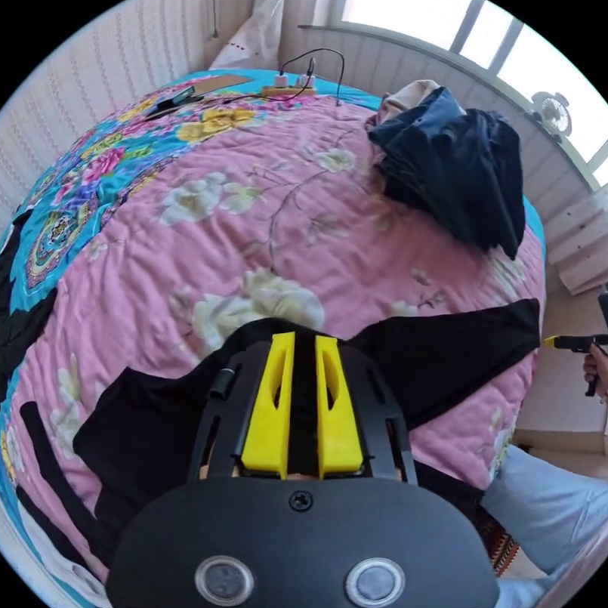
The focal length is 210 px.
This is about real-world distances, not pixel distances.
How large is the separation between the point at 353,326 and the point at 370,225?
210 mm

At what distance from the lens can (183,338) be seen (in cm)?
31.2

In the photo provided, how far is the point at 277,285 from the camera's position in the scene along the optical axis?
34.1 cm

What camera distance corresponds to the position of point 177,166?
423mm

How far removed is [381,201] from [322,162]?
16.3cm

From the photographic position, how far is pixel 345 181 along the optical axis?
422mm

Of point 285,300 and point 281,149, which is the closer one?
point 285,300

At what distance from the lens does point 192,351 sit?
30.7 centimetres

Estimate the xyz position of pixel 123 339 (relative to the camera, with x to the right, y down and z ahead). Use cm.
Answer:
(-32.9, 5.2, 30.1)

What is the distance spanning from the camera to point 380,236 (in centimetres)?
39.1

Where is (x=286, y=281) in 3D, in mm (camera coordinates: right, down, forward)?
(-28, -37, 345)

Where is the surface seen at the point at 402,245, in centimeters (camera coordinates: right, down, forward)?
(19.2, -11.9, 39.0)

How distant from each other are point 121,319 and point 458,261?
0.691 metres

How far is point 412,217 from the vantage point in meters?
0.418

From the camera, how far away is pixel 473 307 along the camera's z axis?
0.358 meters

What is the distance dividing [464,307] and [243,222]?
456mm

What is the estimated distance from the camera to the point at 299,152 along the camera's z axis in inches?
17.48

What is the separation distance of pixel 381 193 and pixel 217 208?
34.2 cm

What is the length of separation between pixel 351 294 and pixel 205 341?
0.247 m
